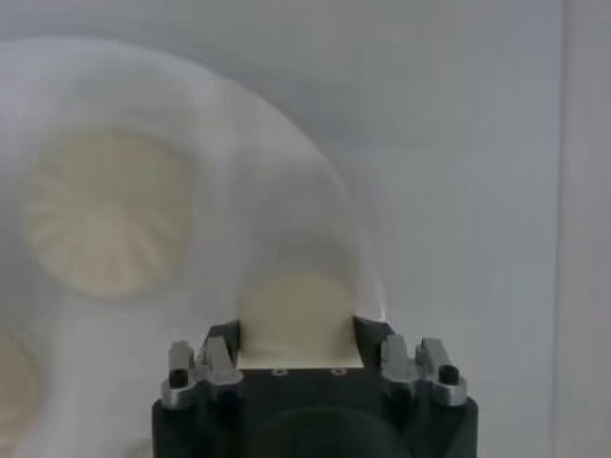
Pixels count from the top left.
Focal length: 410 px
### Tell me how far it is between the point at [549, 388] and the point at [586, 375].
(A) 12 cm
(B) 25 cm
(C) 5 cm
C

### checking depth order, the point at [454, 320] or the point at [549, 388] nearer the camera?
(A) the point at [454, 320]
(B) the point at [549, 388]
A

### distance camera the point at [493, 158]
(A) 49 cm
(B) 34 cm
B

### Is the point at [586, 375] less than 16 cm away from where the picture was taken?
(A) No
(B) Yes
A

### Give me the depth of the point at [164, 317].
(A) 22 cm
(B) 10 cm
(C) 15 cm
(D) 7 cm
A

### Now determine: the point at [325, 118] or the point at [184, 157], which is farther from the camera?
(A) the point at [184, 157]
(B) the point at [325, 118]
B

### What is the Euclidean distance between the point at [164, 317] and the point at [493, 158]?
(A) 61 cm
(B) 28 cm
B

### How far is the point at [454, 320] from the point at [184, 157]?
(A) 104 cm
(B) 23 cm
(C) 49 cm
(D) 219 cm
B

